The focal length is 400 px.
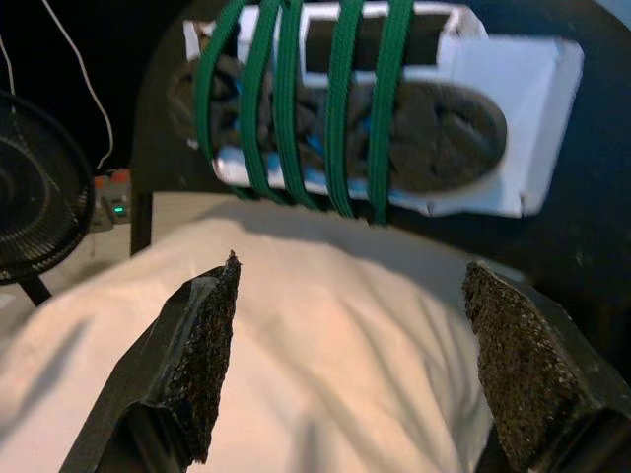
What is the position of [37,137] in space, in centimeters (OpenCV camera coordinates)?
(-45.0, -15.3, 64.8)

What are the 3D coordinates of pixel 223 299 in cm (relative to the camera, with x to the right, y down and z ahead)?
(-2.2, 1.6, 9.6)

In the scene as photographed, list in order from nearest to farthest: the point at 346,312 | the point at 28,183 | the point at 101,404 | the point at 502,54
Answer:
the point at 101,404 → the point at 502,54 → the point at 346,312 → the point at 28,183

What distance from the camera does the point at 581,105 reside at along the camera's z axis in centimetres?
20.6

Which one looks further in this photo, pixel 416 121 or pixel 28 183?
pixel 28 183

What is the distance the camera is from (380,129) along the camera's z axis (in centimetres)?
22.3

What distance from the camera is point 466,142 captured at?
0.685ft

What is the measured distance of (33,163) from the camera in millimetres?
657

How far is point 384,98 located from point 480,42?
5.3 centimetres

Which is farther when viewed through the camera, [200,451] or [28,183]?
[28,183]

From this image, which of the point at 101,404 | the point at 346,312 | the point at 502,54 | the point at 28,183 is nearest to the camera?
the point at 101,404

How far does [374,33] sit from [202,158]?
0.537 feet

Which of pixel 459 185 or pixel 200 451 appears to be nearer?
pixel 200 451

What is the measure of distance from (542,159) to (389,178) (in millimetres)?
81

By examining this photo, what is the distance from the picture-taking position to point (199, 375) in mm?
79

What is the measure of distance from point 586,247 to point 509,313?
7.06 inches

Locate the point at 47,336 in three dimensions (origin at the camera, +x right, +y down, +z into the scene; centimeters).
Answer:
(-16.9, 6.7, 25.1)

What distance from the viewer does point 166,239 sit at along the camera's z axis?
347 millimetres

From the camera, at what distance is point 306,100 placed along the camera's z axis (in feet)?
0.808

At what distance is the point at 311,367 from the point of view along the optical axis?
0.237m

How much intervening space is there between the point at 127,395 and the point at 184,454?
0.019m

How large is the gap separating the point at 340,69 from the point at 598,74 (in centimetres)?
13.2

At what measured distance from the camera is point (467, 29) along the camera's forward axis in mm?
201
